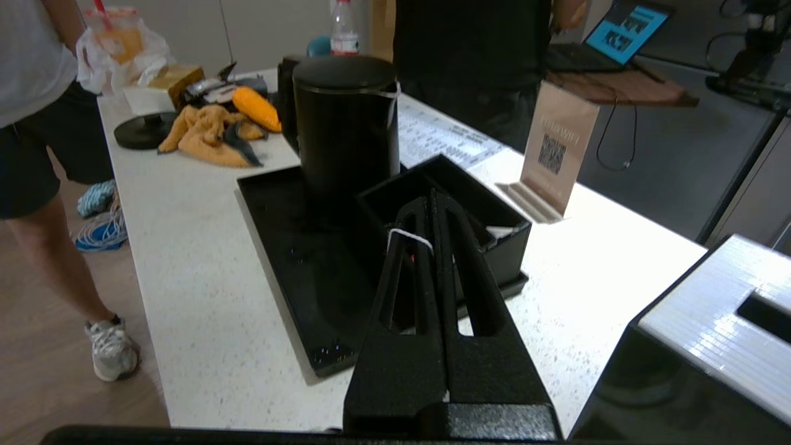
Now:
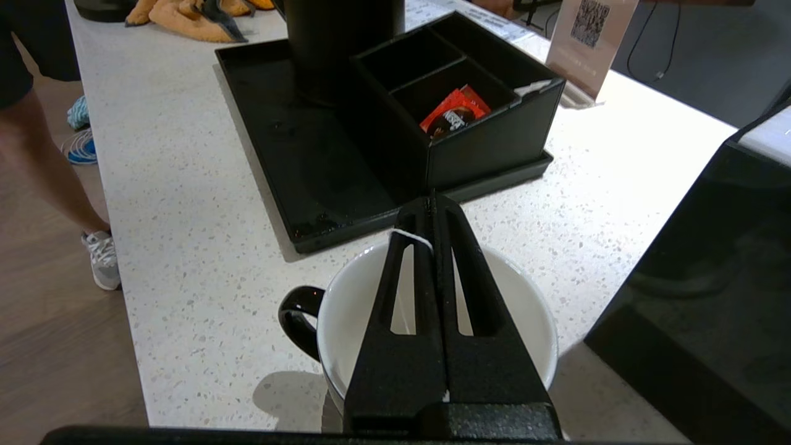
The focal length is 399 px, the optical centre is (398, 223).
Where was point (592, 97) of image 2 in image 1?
[560, 213]
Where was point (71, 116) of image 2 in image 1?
[81, 205]
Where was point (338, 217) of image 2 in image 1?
[349, 341]
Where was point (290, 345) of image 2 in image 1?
out of view
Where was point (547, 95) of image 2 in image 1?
[517, 236]
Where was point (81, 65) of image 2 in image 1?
[120, 192]
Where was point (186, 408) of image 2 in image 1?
out of view
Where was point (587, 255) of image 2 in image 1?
[561, 368]
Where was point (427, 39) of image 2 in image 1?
[418, 178]
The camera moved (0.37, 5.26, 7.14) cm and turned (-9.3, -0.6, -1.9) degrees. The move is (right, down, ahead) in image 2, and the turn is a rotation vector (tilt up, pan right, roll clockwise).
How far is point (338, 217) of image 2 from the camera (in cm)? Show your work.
In image 1: (349, 341)
Lens distortion: small
Without the rotation = (349, 341) rotated by (9.3, 0.6, 1.9) degrees = (352, 272)
Disparity in y = 272 − 217 = 55 px
Pixels from centre = 272 − 223 = 49 px
Depth = (focal length × move down − pixels from centre × move ahead) / disparity = (399 × 5.26 − 49 × 7.14) / 55 = (2098.74 − 349.86) / 55 = 1748.88 / 55 = 31.8 cm
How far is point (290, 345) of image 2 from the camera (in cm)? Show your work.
In image 1: out of view, so can't triangulate
Estimated depth ≈ 24.3 cm
